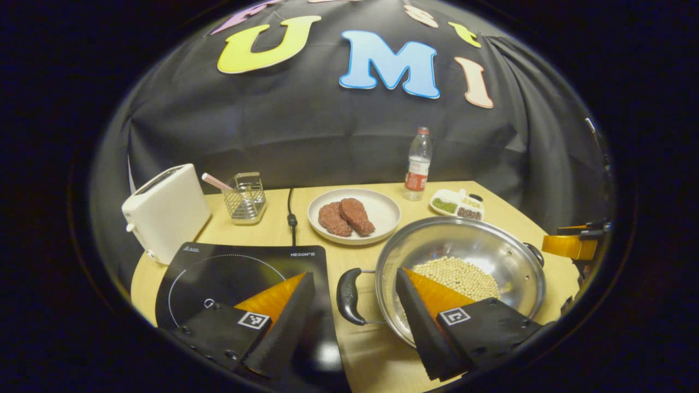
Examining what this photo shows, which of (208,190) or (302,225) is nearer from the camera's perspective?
(302,225)

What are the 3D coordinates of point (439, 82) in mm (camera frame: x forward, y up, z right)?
(420, 471, 317)

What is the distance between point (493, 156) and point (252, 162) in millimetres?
1017

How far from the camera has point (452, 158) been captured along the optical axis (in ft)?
1.913

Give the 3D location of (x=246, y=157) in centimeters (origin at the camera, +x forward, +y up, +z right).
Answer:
(45.5, 14.6, -31.7)

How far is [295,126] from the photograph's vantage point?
1.460ft

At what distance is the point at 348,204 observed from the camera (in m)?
0.395

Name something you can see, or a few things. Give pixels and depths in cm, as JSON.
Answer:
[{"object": "steel pot", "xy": [480, 248], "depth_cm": 23.4}]

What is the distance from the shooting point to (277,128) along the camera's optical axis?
0.434 m

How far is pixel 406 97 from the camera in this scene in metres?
0.447

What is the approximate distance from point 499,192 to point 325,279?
0.905 meters

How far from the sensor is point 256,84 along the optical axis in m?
0.339

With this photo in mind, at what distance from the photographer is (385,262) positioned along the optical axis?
18.8 cm

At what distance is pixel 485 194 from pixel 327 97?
26.57 inches

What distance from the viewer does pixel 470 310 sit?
0.186 feet

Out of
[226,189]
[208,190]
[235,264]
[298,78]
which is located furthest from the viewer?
[208,190]

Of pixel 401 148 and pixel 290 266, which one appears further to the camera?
pixel 401 148

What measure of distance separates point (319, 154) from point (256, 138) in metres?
0.201
